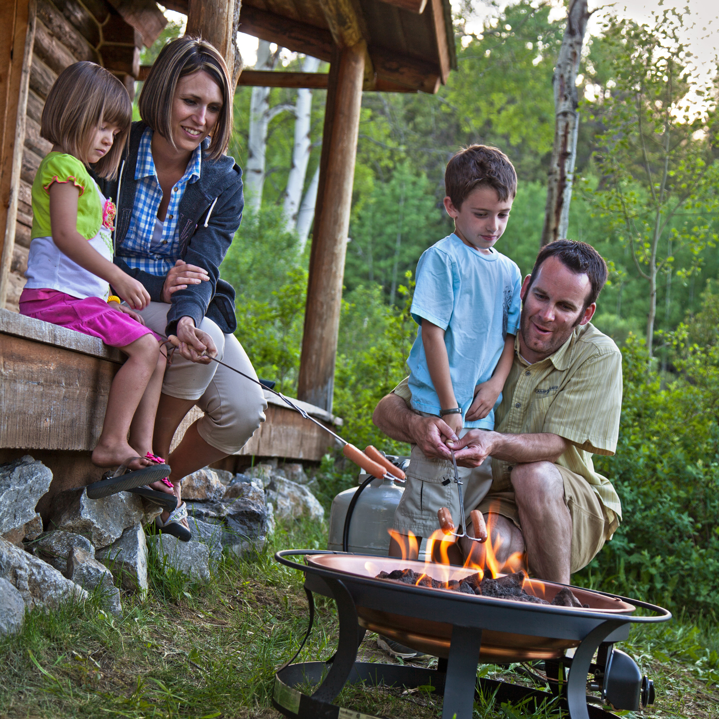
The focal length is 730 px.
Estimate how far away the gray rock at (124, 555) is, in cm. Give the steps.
Endpoints: (140, 523), (140, 592)
True span ≈ 23.1 cm
Apparent span = 592 - 523 = 69 px
Depth = focal length * true span / apparent span = 730 * 23.1 / 69 = 244.4 cm
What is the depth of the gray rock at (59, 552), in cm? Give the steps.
Endpoints: (25, 546), (94, 552)
True span ≈ 22.4 cm
Apparent span = sqrt((94 - 25)^2 + (552 - 546)^2) = 69 px
Depth = focal length * true span / apparent span = 730 * 22.4 / 69 = 237.0 cm
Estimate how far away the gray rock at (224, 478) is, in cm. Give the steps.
Endpoints: (214, 468), (227, 485)
True span ≈ 11.7 cm
Apparent span = sqrt((227 - 214)^2 + (485 - 468)^2) = 21 px
Depth = focal length * true span / apparent span = 730 * 11.7 / 21 = 406.7 cm
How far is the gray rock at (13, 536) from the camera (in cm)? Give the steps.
Endpoints: (1, 535), (24, 535)
True span ≈ 7.1 cm
Apparent span = 24 - 1 = 23 px
Depth = focal length * true span / apparent span = 730 * 7.1 / 23 = 225.3 cm
